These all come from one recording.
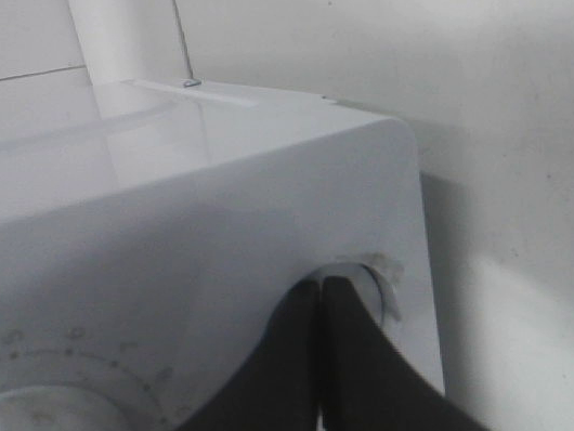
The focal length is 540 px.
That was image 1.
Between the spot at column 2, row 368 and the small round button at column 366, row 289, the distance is 69 millimeters.
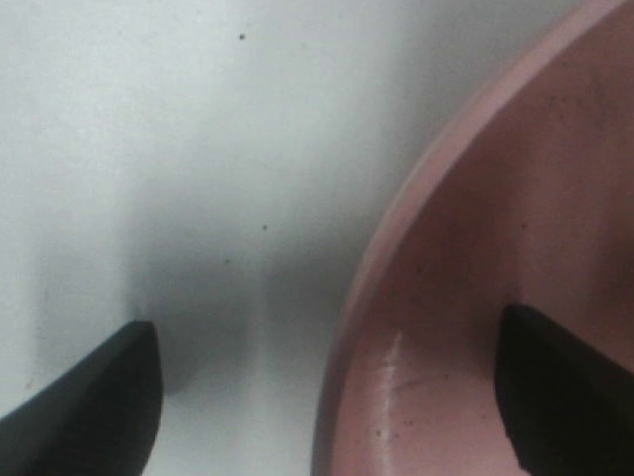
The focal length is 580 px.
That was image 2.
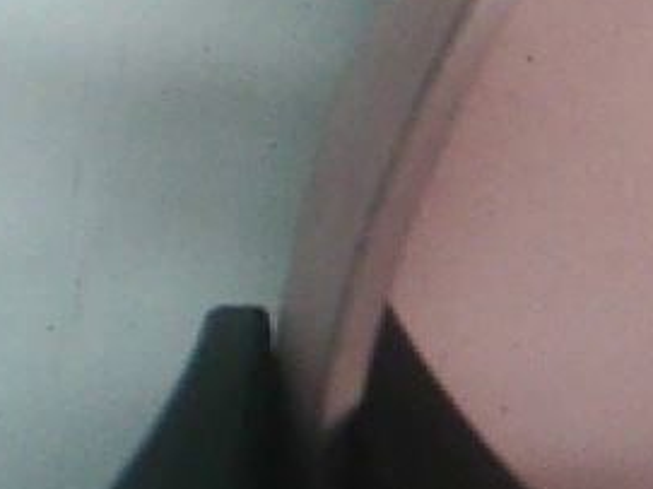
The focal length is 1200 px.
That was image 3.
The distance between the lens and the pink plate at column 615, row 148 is 127 millimeters.
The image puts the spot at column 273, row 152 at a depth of 215 millimeters.
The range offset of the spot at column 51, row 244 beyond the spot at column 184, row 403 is 97 millimeters.
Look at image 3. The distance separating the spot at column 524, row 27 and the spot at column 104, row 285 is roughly 109 millimeters.
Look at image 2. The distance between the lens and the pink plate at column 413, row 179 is 107 millimeters.
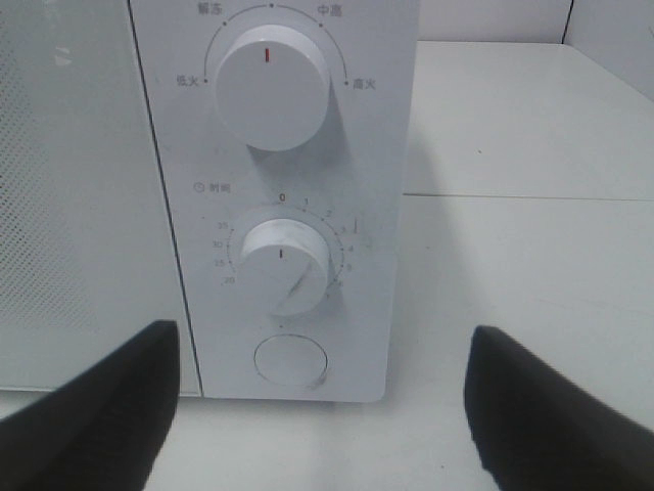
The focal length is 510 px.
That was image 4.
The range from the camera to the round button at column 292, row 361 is 247 millimeters.
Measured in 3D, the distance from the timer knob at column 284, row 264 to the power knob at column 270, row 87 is 69 millimeters.
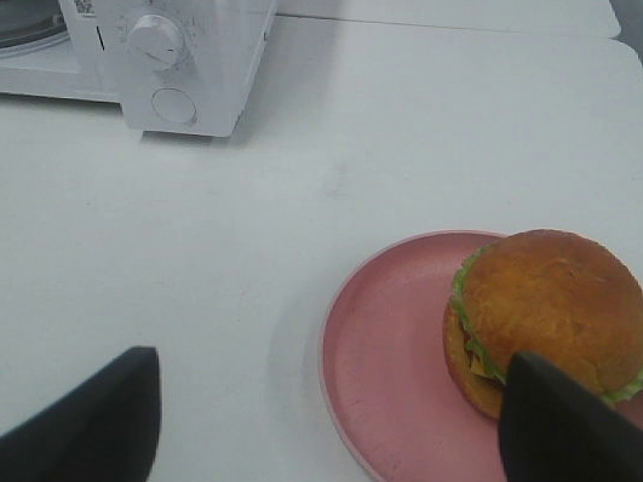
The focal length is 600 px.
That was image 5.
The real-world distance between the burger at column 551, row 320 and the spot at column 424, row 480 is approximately 121 millimeters.
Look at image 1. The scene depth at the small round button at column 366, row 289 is 119 millimeters.
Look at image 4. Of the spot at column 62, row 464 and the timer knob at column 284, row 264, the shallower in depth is the spot at column 62, row 464.
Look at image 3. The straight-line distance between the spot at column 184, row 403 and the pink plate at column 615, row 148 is 56 millimeters.
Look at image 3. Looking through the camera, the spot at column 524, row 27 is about 113 millimeters away.
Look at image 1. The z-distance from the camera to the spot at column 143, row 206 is 97 millimeters.
